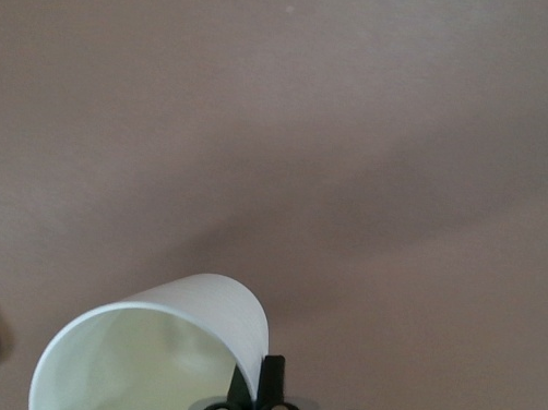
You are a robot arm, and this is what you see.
please estimate depth for the spot at (21, 120)
Answer in cm. Answer: 30.9 cm
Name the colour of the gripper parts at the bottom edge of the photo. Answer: Black
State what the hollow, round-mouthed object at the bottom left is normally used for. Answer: Holding drinks
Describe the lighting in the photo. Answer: The lighting is soft and rather dim, with blurry shadows across the surface.
Checking: how far is the spot at (378, 137) from my camera right now? Answer in cm. Answer: 28.7 cm
